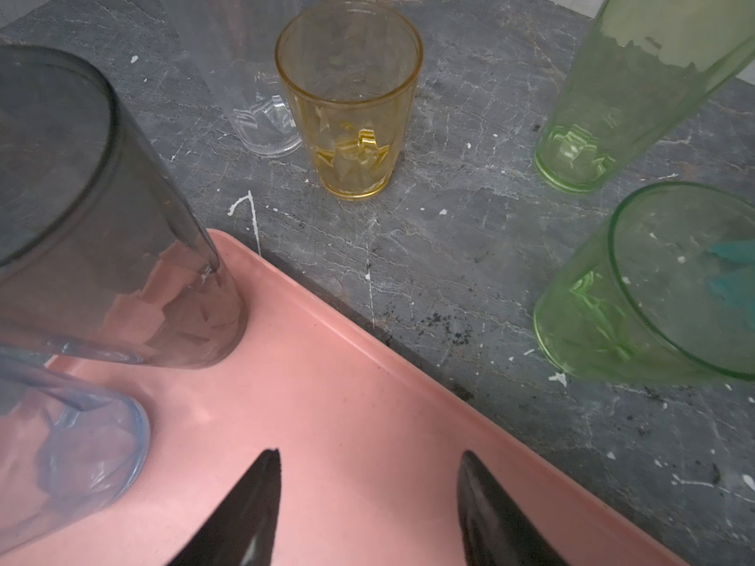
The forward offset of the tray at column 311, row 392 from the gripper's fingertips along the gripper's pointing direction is 8.5cm.
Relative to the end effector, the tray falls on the left.
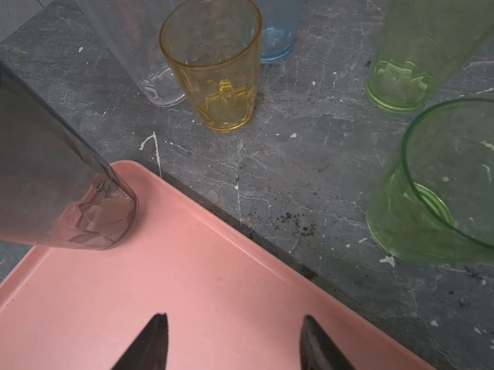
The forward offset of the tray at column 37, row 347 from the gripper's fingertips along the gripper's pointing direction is 6.5cm.
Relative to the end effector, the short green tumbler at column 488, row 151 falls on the right.
